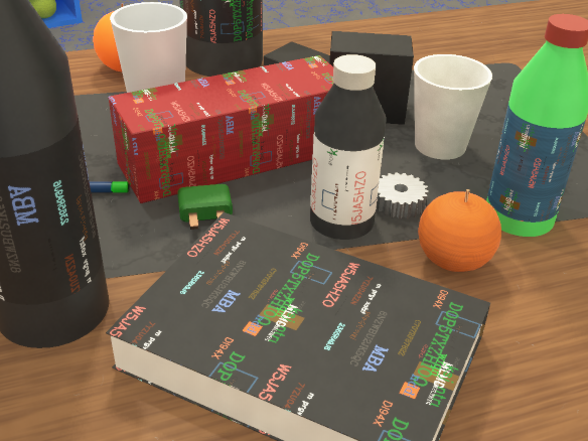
Pick the nearer of the book at 306,347 and the gear at 401,195. Answer in a sentence.
It looks like the book is nearer.
Depth-wise, the cup at 150,48 or the point at 19,304: which comes first? Answer in a sentence.
The nearer one is the point at 19,304.
How far is the bottle at 543,130 from where the picture was taken in millimeters? Tell me briefly.
Approximately 549mm.
Find the distance between the point at 199,71 and the gear at 401,195. (in millimeters) Tell me briefly.
Roughly 306mm in a straight line.
Who is nearer to the camera, the point at 199,71 or the point at 193,112? Tell me briefly.
Should be the point at 193,112.
Let me know the depth of the point at 236,241. (in millimeters) Tell me briefly.
543mm.
What's the camera's distance to the point at 254,398 in millimeters? Tell me briefly.
Somewhere near 438mm.
Let me know whether the point at 393,310 is farther from the camera than 200mm. True or false?
true
